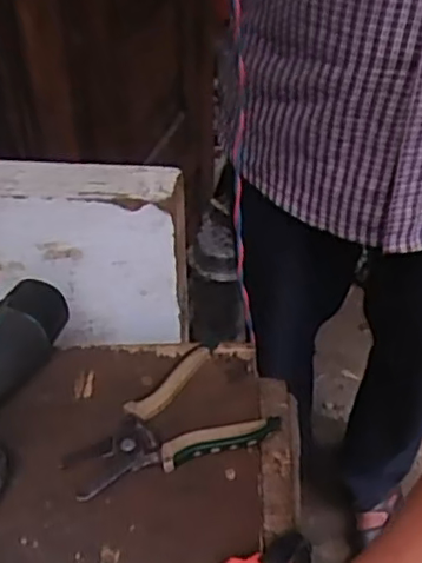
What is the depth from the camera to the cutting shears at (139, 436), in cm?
55.6
